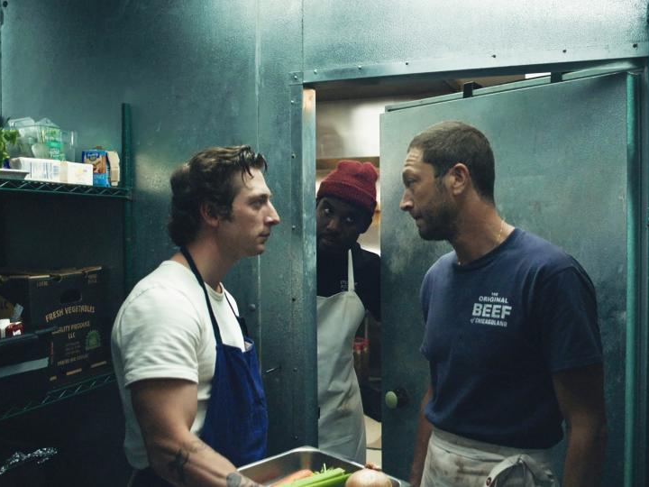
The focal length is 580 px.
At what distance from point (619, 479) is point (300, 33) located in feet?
6.23

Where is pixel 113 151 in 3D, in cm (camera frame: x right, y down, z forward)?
(-85, -37, 239)

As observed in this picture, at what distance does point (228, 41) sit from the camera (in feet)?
7.56

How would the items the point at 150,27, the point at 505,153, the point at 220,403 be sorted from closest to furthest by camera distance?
the point at 220,403 → the point at 505,153 → the point at 150,27

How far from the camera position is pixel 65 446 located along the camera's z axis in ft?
8.54

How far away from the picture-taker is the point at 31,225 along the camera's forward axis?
8.51ft

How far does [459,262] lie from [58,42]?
6.55ft

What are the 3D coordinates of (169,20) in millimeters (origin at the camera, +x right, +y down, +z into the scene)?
(-629, -906, 2397)

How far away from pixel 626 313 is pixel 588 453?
0.57m

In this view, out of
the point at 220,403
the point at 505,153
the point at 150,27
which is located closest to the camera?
the point at 220,403

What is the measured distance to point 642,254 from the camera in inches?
69.9

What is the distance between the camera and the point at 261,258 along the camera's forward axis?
2.26 m

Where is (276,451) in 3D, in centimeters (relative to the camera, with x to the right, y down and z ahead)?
(-19, 80, 226)

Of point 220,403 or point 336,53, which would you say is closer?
point 220,403

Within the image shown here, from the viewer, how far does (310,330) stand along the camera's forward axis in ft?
7.27

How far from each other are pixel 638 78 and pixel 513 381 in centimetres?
104

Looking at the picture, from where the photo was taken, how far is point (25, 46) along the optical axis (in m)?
2.63

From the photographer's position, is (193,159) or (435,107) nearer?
(193,159)

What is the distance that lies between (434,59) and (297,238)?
0.81 m

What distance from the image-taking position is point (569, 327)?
139 cm

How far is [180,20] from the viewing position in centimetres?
238

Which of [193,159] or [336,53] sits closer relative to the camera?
[193,159]

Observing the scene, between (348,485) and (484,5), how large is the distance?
1.57 m
